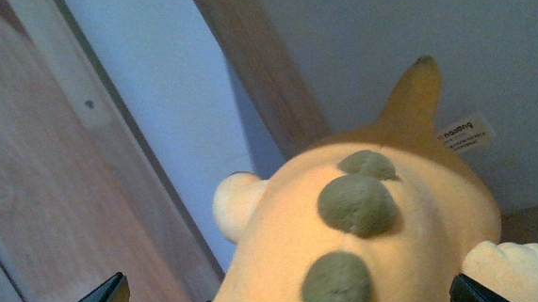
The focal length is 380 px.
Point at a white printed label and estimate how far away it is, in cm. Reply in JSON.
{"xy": [468, 134], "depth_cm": 23.3}
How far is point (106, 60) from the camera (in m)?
0.55
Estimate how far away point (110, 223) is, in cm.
20.2
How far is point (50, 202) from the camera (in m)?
0.19
